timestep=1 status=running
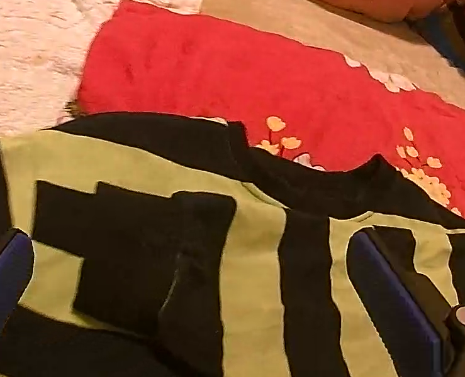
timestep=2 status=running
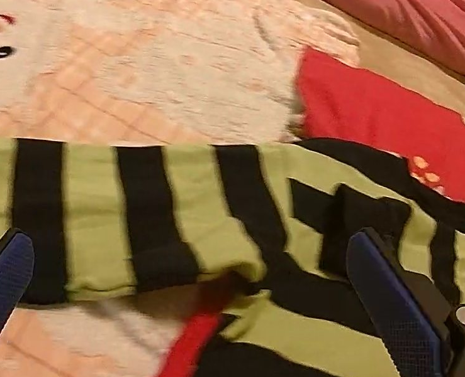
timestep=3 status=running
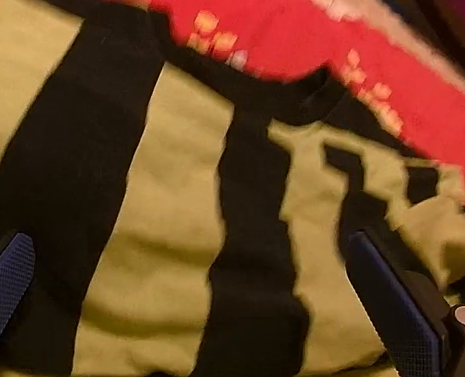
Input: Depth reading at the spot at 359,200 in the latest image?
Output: Its depth is about 9.2 in.
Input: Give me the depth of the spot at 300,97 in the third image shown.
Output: Approximately 10.6 in.
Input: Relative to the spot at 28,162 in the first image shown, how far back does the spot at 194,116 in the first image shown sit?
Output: 2.5 in.
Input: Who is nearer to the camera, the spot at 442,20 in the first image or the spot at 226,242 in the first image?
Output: Looks like the spot at 226,242 in the first image.
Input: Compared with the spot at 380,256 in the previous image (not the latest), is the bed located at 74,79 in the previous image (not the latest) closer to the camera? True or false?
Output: false
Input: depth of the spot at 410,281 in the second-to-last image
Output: 3.5 in, roughly.
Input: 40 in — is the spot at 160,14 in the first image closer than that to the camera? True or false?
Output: true
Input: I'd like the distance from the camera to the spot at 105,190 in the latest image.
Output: Roughly 5.0 in.
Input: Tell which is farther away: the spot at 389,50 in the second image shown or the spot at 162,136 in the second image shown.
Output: The spot at 389,50 in the second image shown is further.
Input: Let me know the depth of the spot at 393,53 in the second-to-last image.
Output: It's roughly 28.0 in from the lens.
